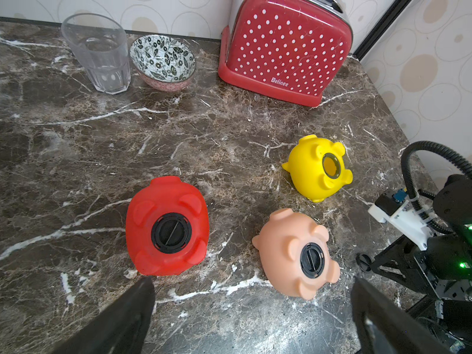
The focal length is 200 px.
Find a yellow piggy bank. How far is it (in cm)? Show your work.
Location: (320, 175)
Endpoints: (293, 181), (345, 148)
Size in pixels = sqrt((345 - 293)^2 + (181 - 148)^2) = 62 px
True size: about 11.1 cm
Distance from the camera = focal length * true size / size in pixels = 200 * 11.1 / 62 = 35.8 cm
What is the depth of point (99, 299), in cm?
26.1
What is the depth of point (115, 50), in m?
0.314
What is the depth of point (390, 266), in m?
0.355
